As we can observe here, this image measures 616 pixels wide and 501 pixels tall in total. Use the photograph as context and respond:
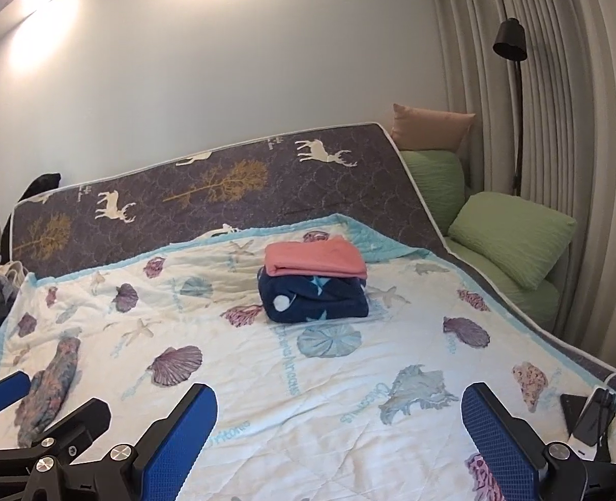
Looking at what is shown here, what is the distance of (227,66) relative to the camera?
1.31 metres

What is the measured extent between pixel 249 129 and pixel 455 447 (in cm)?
146.4

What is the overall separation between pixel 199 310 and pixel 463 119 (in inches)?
54.01

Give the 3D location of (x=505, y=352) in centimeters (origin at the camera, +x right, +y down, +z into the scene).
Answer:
(37.1, 18.1, 48.2)

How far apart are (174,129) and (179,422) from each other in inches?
61.02

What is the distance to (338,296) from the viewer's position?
0.58 meters

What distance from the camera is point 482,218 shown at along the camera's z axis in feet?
3.52

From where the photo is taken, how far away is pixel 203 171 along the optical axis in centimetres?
129.8

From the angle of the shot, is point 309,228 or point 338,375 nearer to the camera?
point 338,375

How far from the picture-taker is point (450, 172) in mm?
1339

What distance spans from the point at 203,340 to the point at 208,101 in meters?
1.23

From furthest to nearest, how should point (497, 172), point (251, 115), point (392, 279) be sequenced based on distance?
point (251, 115), point (497, 172), point (392, 279)

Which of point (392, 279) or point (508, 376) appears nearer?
point (508, 376)

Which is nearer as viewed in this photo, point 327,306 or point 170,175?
point 327,306

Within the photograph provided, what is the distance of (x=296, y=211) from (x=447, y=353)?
0.82m

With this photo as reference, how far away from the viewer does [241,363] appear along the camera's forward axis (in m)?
0.47

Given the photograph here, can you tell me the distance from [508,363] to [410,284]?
332 millimetres

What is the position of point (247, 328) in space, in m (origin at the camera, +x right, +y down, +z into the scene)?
(-0.113, 0.142, 0.565)

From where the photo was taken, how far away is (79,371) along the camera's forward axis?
509 millimetres

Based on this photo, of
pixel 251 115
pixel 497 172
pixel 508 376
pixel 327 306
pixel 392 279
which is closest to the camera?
pixel 508 376

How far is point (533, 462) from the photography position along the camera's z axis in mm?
49

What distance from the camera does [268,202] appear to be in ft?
3.92

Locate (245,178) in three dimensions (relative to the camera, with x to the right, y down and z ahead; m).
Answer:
(-0.258, -0.301, 1.266)
